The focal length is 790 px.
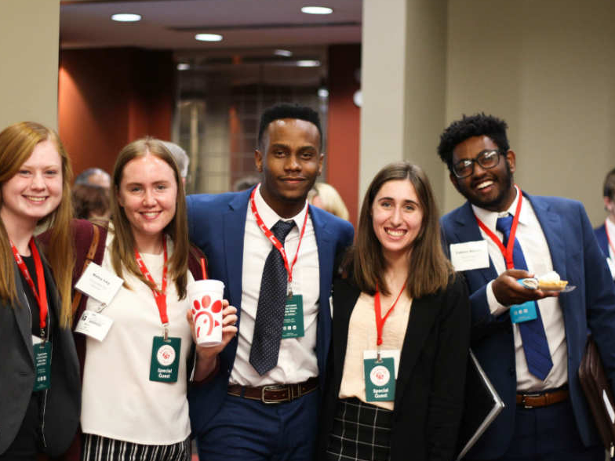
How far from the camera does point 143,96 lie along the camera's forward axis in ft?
29.8

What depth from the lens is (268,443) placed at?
8.55 feet

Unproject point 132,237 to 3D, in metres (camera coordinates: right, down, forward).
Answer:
(-0.57, 0.02, 2.57)

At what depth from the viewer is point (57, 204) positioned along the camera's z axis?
224 cm

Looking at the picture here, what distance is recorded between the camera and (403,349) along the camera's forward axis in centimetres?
254

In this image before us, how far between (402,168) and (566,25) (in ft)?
13.7

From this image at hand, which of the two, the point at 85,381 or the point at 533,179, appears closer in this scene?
the point at 85,381

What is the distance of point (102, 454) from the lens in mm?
2390

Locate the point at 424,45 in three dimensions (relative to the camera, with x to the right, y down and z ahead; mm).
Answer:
(827, -1309, 5588)

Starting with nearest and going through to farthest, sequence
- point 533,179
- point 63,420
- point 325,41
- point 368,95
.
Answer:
point 63,420 → point 368,95 → point 533,179 → point 325,41

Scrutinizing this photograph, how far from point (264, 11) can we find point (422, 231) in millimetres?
4574

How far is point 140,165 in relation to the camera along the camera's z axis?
253cm

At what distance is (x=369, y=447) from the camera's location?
8.27ft

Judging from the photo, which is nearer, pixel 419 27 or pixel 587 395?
pixel 587 395

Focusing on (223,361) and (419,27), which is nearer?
(223,361)

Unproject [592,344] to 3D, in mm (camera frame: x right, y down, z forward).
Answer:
(1050, 421, 2932)

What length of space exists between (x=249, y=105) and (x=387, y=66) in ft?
14.0

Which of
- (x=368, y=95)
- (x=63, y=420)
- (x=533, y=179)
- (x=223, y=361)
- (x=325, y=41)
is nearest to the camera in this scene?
(x=63, y=420)

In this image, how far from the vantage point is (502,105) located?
20.8ft

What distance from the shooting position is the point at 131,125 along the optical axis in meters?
9.01

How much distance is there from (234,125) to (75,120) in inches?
69.8

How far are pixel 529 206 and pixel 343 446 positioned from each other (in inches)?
44.8

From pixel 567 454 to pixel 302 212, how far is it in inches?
49.8
